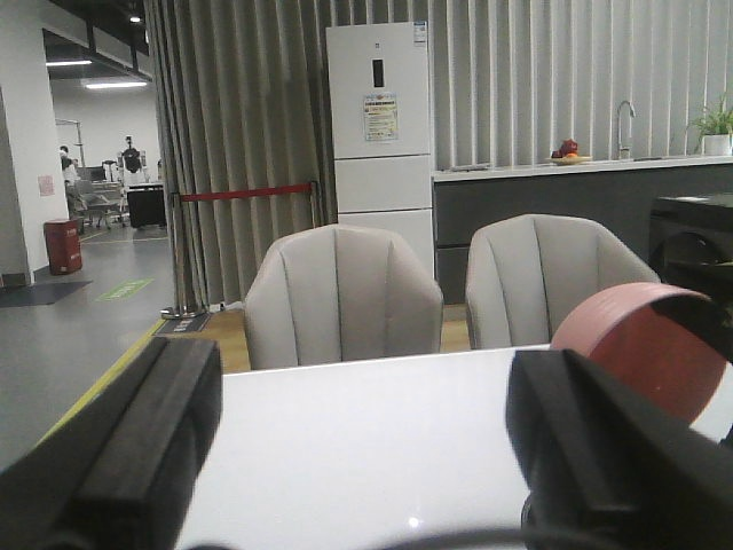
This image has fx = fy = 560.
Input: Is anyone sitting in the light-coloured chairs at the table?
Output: No, the chairs are empty.
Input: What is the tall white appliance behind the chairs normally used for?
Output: Keeping food cold
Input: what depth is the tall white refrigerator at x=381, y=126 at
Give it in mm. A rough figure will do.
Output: 3256mm, roughly.
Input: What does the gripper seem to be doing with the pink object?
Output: Holding or moving it above the table
